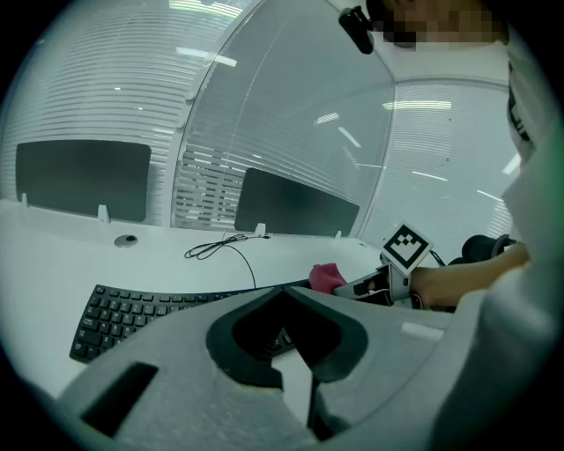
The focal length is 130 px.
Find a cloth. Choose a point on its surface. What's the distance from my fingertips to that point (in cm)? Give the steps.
Where the fingertips would meet: pixel (291, 284), depth ~ 11.0 cm
Cloth: pixel (325, 277), depth ~ 26.6 cm
Ahead = object depth - fingertip depth = 26.6 - 11.0 = 15.6 cm
Right of the fingertips ~ 8.6 cm
Down from the fingertips ~ 6.4 cm
Distance = sqrt(ahead**2 + right**2 + down**2) = sqrt(15.6**2 + 8.6**2 + 6.4**2) = 18.9 cm
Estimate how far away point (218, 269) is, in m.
0.29
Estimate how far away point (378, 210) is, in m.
0.96
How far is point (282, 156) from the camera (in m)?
0.51
